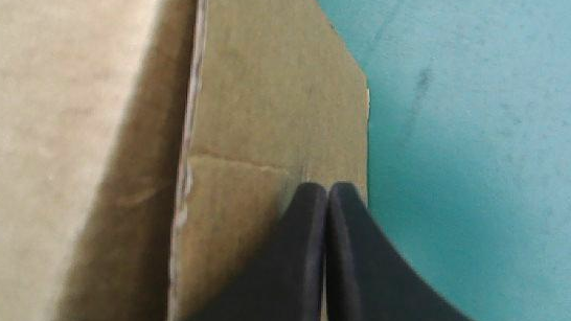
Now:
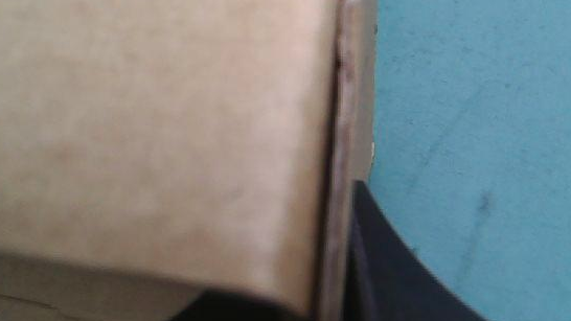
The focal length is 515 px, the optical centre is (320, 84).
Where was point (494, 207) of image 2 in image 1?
[431, 81]
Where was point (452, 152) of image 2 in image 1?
[395, 35]
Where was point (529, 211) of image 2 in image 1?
[463, 81]
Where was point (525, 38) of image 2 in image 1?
out of view
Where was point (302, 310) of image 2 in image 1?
on the gripper
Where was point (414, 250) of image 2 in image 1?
[364, 125]
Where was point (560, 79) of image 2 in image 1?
out of view
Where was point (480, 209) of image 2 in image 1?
[420, 84]
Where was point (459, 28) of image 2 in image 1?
out of view
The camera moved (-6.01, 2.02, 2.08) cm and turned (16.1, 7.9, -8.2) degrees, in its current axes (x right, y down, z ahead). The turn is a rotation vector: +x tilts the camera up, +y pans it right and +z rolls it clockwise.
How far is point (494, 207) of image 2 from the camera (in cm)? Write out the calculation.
Same point in image 1: (431, 81)
Lens distortion: small
Corrected for the turn = (431, 81) rotated by (-16.1, -7.9, 8.2) degrees = (350, 239)
Shift in x = 350 − 494 = -144 px
Pixels from centre = 350 − 320 = 30 px
Depth = (focal length × move right − pixels from centre × move ahead) / shift = (515 × (-6.01) − 30 × 2.08) / (-144) = (-3095.15 − 62.4) / (-144) = -3157.55 / (-144) = 21.9 cm
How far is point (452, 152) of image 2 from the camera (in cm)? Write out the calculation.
Same point in image 1: (395, 35)
Lens distortion: small
Corrected for the turn = (395, 35) rotated by (-16.1, -7.9, 8.2) degrees = (320, 187)
Shift in x = 320 − 452 = -132 px
Pixels from centre = 320 − 320 = 0 px
Depth = (focal length × move right − pixels from centre × move ahead) / shift = (515 × (-6.01) − 0 × 2.08) / (-132) = (-3095.15 − 0) / (-132) = -3095.15 / (-132) = 23.4 cm
